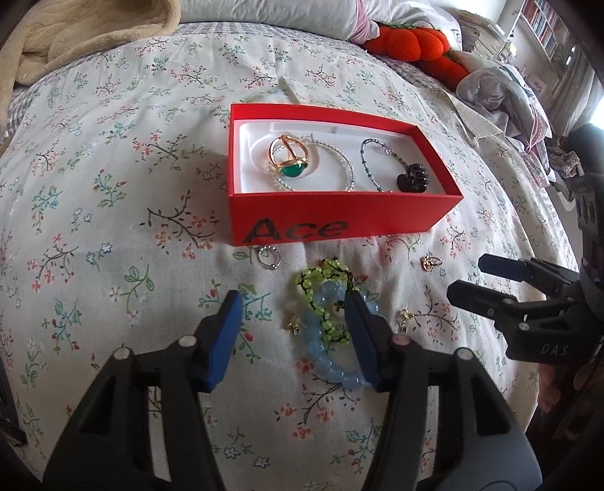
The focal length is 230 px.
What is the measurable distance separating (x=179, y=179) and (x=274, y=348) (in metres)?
0.142

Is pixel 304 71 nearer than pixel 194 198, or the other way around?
pixel 194 198

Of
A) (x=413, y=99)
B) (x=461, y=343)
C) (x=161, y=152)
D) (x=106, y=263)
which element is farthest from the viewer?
(x=413, y=99)

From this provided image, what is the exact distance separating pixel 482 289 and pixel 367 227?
9.6 cm

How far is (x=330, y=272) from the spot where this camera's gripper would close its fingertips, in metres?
0.042

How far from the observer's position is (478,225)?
9.27 inches

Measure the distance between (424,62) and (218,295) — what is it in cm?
93.1

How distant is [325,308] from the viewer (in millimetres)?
146

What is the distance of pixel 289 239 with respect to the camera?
0.162 metres

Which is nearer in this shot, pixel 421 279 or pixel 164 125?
pixel 421 279

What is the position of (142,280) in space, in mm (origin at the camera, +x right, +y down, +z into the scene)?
(-96, 27, 126)

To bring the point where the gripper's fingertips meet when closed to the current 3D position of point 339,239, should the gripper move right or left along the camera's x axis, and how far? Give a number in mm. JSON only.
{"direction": "right", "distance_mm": 36}

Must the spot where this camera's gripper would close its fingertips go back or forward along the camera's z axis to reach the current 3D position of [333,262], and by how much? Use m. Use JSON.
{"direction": "forward", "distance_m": 0.036}

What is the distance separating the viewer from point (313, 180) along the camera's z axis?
0.506 feet

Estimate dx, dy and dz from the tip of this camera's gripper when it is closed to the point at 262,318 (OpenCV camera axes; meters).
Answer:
(-0.018, 0.014, 0.005)

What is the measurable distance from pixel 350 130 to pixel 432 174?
83 millimetres

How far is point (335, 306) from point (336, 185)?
8.2cm

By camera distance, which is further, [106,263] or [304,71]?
[304,71]

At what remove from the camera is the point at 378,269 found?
164mm

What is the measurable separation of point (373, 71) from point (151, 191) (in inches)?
17.99

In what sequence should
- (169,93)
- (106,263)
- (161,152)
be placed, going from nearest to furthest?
(106,263) < (161,152) < (169,93)

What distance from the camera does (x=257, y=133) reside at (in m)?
0.164

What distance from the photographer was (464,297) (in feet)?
0.391

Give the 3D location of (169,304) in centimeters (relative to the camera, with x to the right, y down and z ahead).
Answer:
(-7.6, 4.1, 12.6)

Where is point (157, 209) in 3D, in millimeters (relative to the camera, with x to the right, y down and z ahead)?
(-97, -21, 149)

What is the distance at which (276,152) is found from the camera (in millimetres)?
161

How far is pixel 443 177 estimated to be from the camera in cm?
16.7
